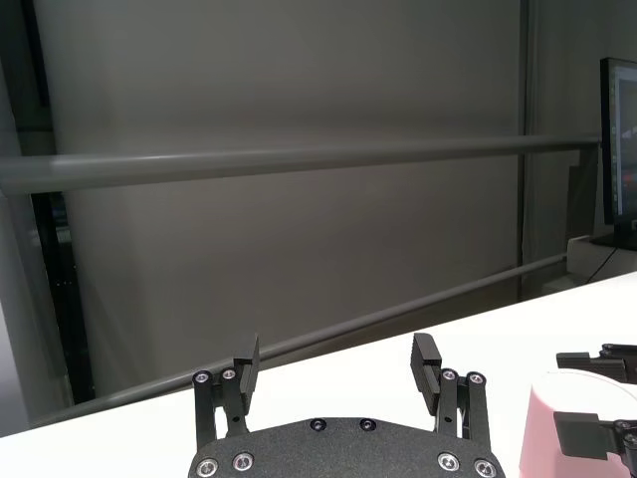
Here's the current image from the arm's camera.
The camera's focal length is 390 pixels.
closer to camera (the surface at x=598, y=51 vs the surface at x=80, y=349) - The surface at x=80, y=349.
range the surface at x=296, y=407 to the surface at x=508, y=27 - 1366 mm.
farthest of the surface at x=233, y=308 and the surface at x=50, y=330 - The surface at x=233, y=308.
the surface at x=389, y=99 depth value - 1024 mm.
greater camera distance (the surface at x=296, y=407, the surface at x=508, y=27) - The surface at x=508, y=27.
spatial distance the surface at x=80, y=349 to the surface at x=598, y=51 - 1993 mm.
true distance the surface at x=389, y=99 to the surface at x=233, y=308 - 663 mm.
